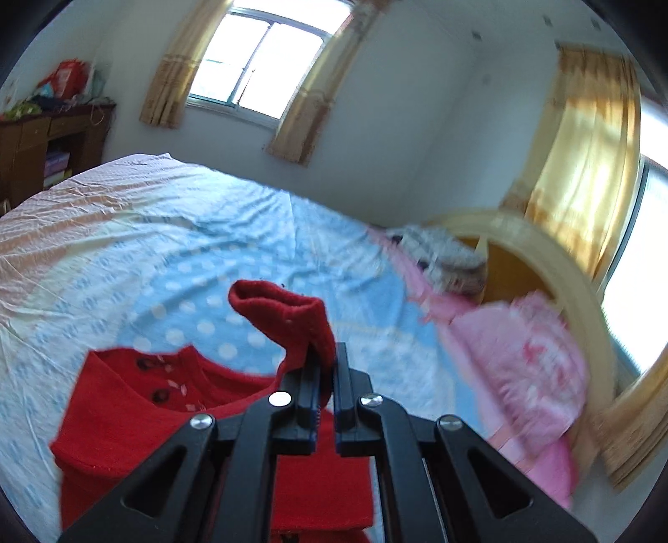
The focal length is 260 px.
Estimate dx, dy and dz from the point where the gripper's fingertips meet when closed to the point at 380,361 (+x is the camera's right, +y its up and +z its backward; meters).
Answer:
(0.107, -0.115, -0.346)

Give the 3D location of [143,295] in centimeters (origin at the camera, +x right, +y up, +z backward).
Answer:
(-29.5, -1.8, -33.7)

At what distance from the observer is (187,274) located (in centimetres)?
43.0

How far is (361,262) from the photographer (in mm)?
865

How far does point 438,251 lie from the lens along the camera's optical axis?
45.86 inches

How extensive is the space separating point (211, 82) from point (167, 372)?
2.185 meters

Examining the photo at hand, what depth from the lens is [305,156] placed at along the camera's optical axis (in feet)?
5.795

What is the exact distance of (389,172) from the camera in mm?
2015

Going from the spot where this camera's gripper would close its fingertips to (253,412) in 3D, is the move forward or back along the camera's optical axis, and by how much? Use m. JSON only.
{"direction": "back", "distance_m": 0.066}

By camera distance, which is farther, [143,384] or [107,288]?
[107,288]

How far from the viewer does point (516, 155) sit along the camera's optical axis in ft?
3.546

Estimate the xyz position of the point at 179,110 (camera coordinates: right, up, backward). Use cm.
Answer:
(-111.9, 132.8, -136.9)

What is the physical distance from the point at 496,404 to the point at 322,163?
1944mm

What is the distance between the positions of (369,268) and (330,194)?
1.381 meters

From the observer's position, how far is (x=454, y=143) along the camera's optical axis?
1.649m

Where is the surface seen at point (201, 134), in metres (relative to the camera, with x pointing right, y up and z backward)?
(-0.973, 1.174, -1.572)

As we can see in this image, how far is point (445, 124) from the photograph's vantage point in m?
1.769

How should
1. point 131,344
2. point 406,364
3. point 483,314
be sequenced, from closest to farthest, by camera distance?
point 131,344, point 406,364, point 483,314

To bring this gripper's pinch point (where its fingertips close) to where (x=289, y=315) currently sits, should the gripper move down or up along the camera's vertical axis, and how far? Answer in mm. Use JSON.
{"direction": "up", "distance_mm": 23}

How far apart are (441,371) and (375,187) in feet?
6.126

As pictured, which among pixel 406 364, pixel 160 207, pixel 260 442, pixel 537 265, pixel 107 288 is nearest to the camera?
pixel 260 442

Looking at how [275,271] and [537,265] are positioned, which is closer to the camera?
[275,271]

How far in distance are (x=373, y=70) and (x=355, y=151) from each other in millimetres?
768

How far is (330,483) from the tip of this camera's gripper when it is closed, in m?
0.208

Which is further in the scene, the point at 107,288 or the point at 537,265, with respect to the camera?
the point at 537,265

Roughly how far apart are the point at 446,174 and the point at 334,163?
35.45 inches

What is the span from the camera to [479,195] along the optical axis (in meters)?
1.356
